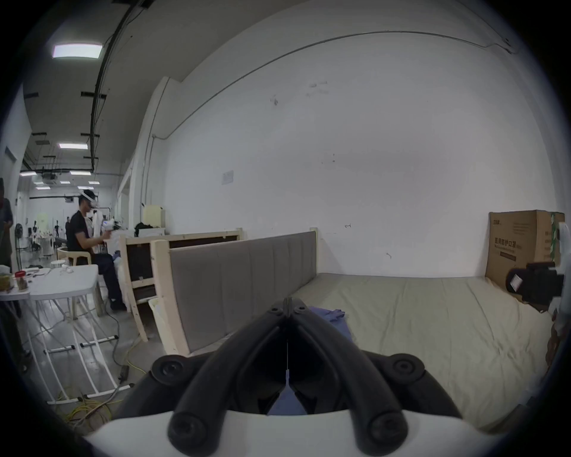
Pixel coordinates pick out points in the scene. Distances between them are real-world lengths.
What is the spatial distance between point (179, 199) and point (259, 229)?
6.597ft

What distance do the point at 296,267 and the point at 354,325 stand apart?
528 mm

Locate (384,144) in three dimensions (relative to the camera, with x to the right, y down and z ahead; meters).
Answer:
(0.783, -0.673, 1.081)

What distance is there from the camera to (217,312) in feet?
1.720

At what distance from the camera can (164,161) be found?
3.188 m

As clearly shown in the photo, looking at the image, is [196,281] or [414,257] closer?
[196,281]

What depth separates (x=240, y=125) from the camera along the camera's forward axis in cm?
184.5

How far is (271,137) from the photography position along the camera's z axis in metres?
1.620

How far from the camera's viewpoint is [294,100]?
1.455 m

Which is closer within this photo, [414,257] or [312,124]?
[414,257]

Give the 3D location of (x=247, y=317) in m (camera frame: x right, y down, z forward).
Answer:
(-0.162, 0.380, 0.650)

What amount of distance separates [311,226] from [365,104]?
1.212 meters

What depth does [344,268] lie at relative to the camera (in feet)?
4.292

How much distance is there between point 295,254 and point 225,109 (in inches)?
92.77

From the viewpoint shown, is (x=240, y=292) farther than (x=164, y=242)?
Yes

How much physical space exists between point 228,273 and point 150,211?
3428 millimetres

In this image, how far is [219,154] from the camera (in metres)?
2.048

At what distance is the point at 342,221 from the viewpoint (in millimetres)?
1307

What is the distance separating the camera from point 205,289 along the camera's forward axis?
0.495 m

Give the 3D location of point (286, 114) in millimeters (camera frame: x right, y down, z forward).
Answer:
(10, -1204, 1513)

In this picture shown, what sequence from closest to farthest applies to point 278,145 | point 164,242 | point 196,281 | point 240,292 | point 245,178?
point 164,242, point 196,281, point 240,292, point 278,145, point 245,178

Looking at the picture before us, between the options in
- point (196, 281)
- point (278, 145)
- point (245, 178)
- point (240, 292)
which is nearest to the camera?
point (196, 281)

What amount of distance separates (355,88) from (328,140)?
63.8 cm
